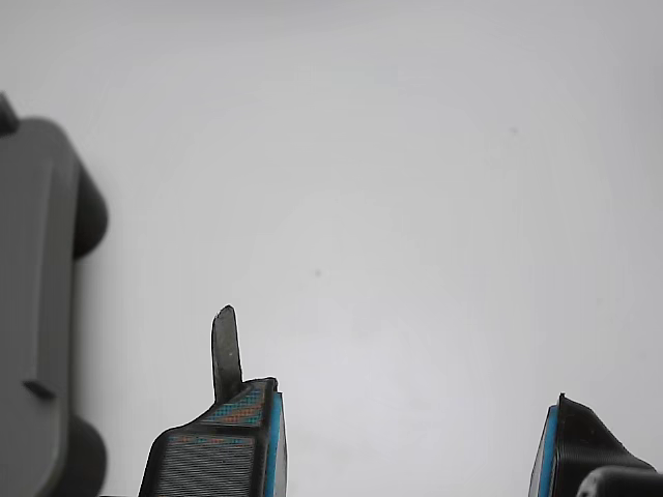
Tell me the distance from the viewpoint to the spot at (362, 282).
About 29.8 cm.
distance camera the spot at (97, 150)
About 33.3 cm.
How far is it from the spot at (404, 82) over to the spot at (329, 89)?
About 3.7 cm.
What's the straight distance from the spot at (319, 249) over to the spot at (362, 282)?
About 2.4 cm.
